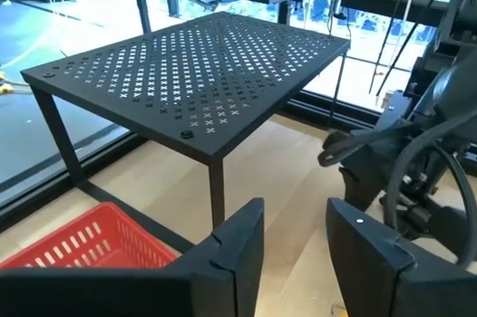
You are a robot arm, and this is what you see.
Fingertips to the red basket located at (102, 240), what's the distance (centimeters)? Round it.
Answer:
around 26 cm
